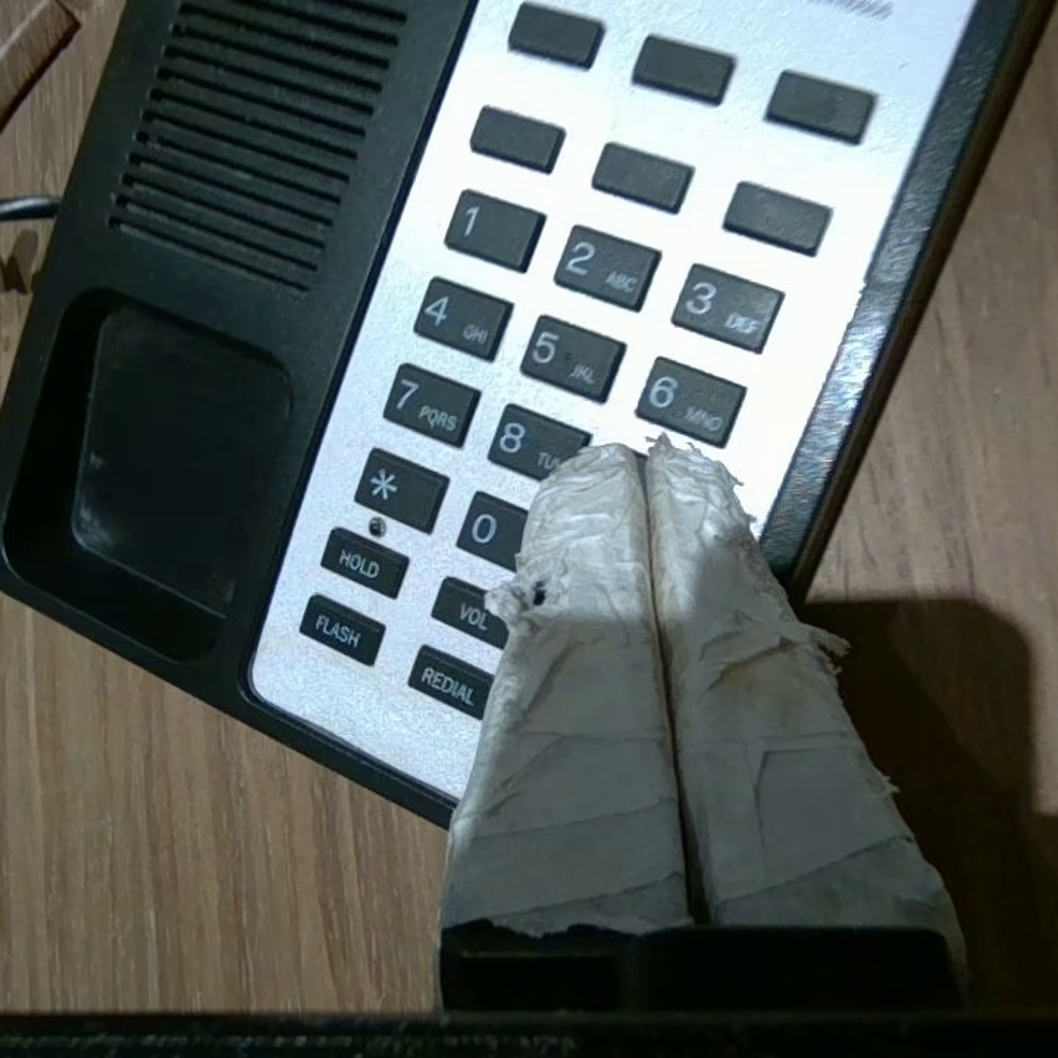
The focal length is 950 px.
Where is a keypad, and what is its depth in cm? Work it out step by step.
Position in the image: (603, 269)
Edges: (561, 251), (648, 282)
Size in pixels = sqrt((648 - 561)^2 + (282 - 251)^2) = 92 px
Actual size ≈ 1.4 cm
Distance = focal length * actual size / size in pixels = 950 * 1.4 / 92 = 14.5 cm
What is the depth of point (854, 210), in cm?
13.2
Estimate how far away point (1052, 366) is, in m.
0.168
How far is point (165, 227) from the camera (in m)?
0.161
